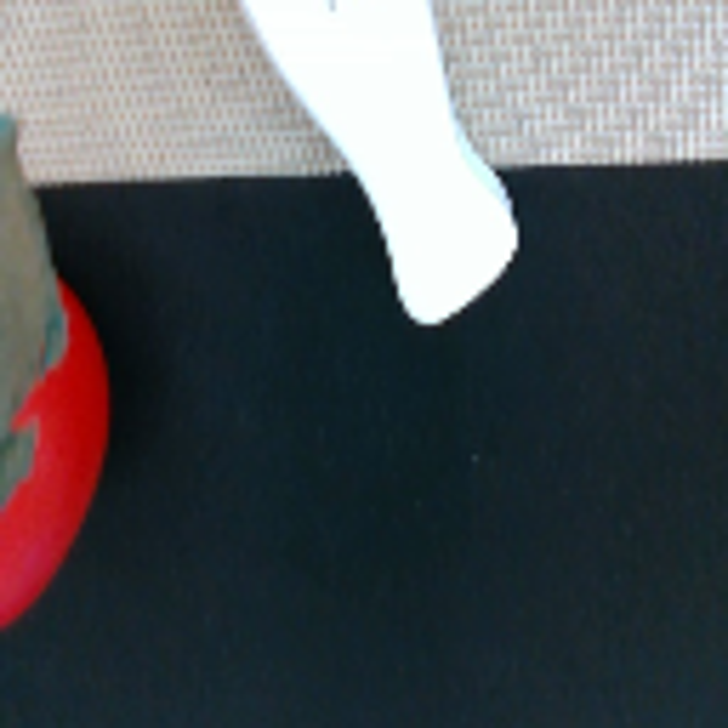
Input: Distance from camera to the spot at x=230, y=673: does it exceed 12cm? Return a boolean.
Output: True
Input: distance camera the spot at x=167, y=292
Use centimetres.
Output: 15.9cm.
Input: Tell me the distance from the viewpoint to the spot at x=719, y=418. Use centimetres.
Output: It's about 17.5cm away.
